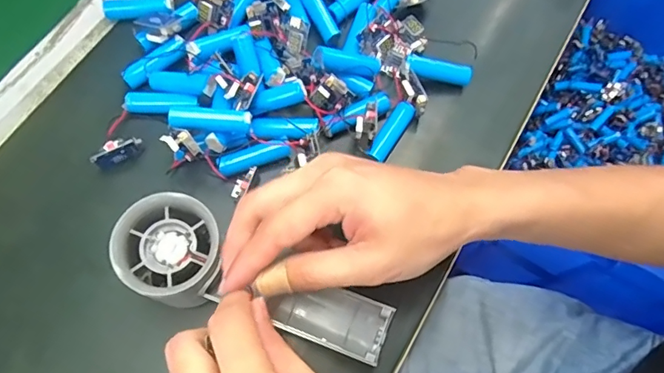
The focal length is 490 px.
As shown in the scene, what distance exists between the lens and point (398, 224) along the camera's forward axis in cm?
24.3

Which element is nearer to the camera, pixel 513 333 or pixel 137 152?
pixel 137 152

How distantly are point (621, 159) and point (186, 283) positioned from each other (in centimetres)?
73.7

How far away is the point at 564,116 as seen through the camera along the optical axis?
78.7cm

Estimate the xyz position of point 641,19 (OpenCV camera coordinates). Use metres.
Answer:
(0.495, -0.267, 0.786)

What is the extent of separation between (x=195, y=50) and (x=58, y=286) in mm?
181

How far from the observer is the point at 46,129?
0.345 metres

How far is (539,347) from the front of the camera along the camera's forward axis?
42.1 cm

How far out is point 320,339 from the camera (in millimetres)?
271

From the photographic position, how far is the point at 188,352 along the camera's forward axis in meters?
0.210

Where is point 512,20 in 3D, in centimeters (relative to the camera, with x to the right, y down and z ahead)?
(15.1, -13.8, 41.2)

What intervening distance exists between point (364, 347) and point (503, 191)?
0.119 metres

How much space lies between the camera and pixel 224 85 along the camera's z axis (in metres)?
0.326

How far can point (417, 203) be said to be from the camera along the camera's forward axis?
9.68 inches

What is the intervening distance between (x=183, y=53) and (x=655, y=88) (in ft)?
2.667

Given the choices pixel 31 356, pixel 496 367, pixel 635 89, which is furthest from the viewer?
pixel 635 89

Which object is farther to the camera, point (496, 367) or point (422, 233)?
point (496, 367)

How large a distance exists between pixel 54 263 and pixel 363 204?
0.707 feet

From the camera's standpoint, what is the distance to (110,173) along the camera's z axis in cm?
33.3

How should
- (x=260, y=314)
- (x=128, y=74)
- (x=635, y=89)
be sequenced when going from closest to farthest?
(x=260, y=314) < (x=128, y=74) < (x=635, y=89)

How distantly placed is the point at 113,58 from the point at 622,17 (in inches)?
30.96

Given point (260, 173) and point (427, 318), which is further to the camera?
point (427, 318)

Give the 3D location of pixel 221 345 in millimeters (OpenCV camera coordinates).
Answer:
(-46, 67, 201)
